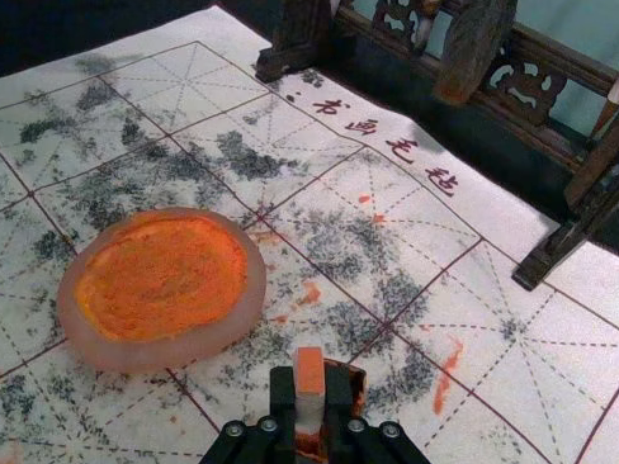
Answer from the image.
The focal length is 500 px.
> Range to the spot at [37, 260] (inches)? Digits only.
10.5
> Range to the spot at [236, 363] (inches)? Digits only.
9.6
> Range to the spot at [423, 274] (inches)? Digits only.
11.2
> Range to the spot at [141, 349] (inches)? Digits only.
8.9
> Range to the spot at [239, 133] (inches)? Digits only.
14.1
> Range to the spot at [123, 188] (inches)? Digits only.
12.1
